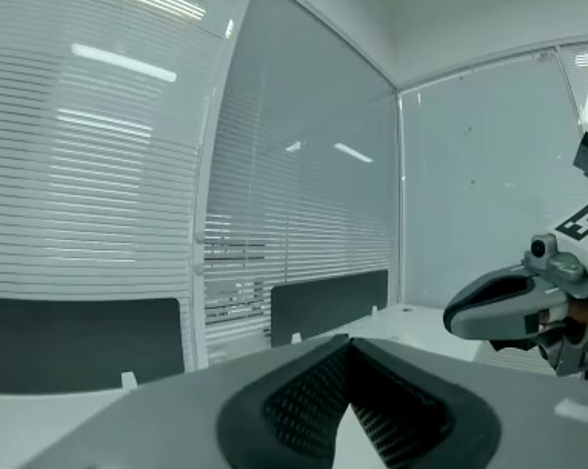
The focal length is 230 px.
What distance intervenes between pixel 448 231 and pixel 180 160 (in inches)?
52.32

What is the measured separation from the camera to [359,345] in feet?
0.337

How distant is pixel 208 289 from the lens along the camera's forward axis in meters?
0.708

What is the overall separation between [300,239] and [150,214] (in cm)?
53.2

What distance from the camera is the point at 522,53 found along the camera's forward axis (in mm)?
710

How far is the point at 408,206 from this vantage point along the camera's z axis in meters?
1.367

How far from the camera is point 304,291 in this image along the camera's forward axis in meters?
0.873

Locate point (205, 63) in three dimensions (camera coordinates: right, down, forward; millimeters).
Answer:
(-320, -557, 672)

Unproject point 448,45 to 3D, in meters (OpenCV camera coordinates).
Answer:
(1.002, -1.339, 1.091)

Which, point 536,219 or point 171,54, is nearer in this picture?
point 171,54

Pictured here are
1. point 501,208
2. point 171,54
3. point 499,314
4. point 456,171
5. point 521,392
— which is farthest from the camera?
point 456,171

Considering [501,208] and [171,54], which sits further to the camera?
[501,208]

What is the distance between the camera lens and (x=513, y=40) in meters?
0.745

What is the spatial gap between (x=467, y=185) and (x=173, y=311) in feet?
4.781

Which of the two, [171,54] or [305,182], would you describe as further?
[305,182]

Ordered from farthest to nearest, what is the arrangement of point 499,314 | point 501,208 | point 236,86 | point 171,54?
point 501,208 → point 236,86 → point 171,54 → point 499,314

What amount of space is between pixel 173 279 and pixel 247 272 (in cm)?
23.7

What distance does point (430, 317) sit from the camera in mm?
1033

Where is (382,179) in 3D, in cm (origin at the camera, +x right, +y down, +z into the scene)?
(51.2, -33.0, 127.3)

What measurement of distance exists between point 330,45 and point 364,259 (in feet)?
3.863

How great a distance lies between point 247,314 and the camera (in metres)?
0.778

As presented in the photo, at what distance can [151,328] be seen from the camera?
0.563 metres

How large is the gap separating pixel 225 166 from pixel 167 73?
0.347m
